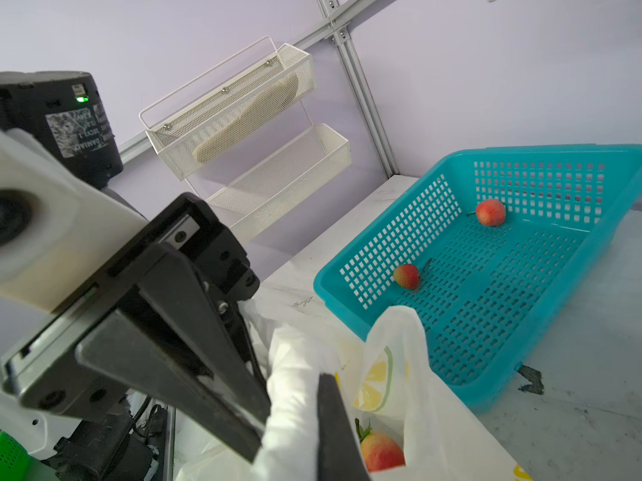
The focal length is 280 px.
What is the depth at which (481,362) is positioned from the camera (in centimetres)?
33.8

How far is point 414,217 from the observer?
48.7 centimetres

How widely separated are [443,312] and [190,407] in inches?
14.89

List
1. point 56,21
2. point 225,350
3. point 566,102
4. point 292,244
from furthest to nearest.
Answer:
point 292,244, point 56,21, point 566,102, point 225,350

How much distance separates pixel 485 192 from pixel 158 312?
519mm

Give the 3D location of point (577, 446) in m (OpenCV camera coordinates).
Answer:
(0.217, 0.164, 0.254)

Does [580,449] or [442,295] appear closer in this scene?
[580,449]

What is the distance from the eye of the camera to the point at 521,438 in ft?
0.903

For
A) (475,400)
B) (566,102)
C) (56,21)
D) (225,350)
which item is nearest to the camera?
(225,350)

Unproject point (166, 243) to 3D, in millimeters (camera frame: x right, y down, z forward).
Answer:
(-71, 1, 128)

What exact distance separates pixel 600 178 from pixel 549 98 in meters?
0.133

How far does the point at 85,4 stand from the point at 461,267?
0.777 metres

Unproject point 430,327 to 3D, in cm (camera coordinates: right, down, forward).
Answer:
(15.0, 11.0, 39.8)

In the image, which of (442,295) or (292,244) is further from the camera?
(292,244)

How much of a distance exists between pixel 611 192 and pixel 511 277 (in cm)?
14.3

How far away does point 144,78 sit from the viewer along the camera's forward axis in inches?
21.45

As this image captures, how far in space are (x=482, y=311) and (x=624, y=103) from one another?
0.953 feet

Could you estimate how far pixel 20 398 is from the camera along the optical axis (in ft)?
0.326

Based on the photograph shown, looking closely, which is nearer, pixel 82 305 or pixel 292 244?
pixel 82 305

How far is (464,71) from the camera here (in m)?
0.485

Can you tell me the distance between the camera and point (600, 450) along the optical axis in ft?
0.810

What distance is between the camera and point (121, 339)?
10.6 centimetres

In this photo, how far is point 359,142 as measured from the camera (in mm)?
778
